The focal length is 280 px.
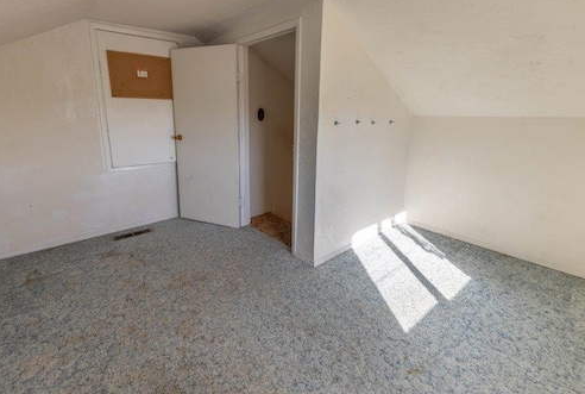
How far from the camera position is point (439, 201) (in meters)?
2.85

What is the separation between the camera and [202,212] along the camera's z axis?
3302 mm

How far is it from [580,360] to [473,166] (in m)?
1.64

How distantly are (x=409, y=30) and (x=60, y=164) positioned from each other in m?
3.16

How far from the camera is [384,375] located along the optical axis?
1402 mm

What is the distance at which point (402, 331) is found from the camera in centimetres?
166

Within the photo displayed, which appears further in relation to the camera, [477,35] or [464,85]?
[464,85]

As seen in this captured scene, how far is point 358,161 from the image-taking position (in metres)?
2.46

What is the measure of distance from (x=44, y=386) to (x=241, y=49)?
269 cm

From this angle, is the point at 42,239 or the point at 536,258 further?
the point at 42,239

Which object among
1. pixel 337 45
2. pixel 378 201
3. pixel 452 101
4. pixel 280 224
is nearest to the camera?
pixel 337 45

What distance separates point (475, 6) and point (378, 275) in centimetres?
191

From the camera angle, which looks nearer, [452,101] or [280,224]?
[452,101]

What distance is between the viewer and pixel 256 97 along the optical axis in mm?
3032

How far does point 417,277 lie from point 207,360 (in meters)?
1.55

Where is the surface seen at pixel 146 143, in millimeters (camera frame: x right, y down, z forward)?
(-1535, -596, 3126)

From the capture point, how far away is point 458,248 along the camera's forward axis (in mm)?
2574

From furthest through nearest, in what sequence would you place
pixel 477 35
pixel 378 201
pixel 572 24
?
1. pixel 378 201
2. pixel 477 35
3. pixel 572 24

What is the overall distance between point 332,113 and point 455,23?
3.25 feet

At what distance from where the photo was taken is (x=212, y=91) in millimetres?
2877

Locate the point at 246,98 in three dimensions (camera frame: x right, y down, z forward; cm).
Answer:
(-45, -103, 286)

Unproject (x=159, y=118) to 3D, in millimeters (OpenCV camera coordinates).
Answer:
(-1418, -876, 3137)

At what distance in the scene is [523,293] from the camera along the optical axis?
1.93m
